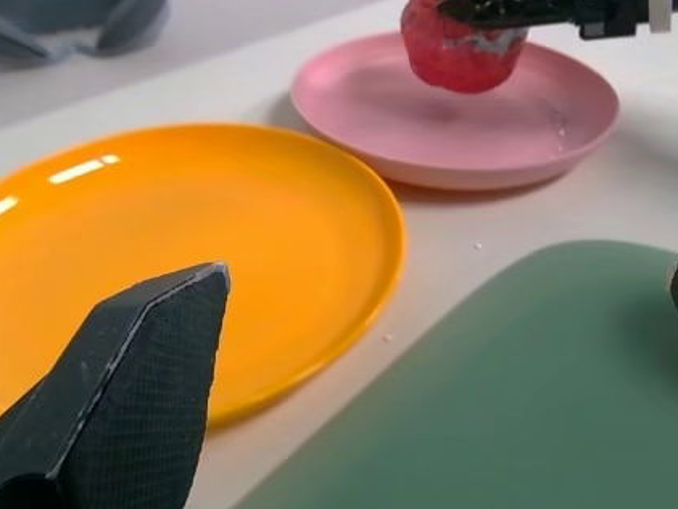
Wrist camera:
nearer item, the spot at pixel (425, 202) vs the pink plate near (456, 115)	spot at pixel (425, 202)
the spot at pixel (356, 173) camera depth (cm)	30.2
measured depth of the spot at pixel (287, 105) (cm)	40.6
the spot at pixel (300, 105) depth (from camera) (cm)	36.1
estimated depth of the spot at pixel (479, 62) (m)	0.331
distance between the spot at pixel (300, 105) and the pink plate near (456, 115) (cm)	9.2
